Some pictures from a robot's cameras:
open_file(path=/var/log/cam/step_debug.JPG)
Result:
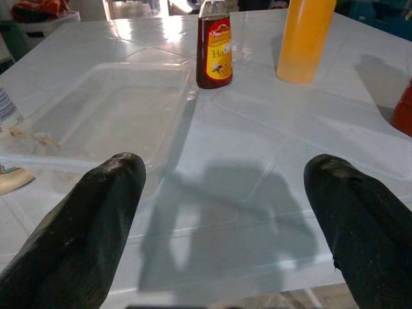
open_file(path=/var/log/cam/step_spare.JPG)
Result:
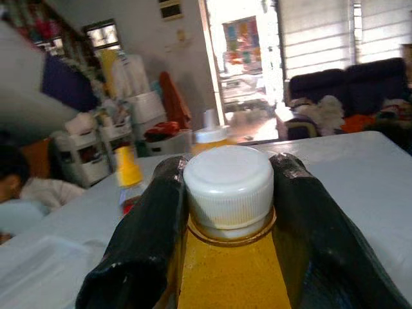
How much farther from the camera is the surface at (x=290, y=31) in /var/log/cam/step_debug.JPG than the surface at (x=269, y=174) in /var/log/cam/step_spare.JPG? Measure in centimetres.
27.0 centimeters
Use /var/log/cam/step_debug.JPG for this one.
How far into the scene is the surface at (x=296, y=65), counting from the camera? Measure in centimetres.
36.9 centimeters
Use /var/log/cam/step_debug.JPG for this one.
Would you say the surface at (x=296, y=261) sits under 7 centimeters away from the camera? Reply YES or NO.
NO
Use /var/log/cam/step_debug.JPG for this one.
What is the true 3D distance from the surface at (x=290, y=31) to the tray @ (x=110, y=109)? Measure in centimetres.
25.3 centimeters
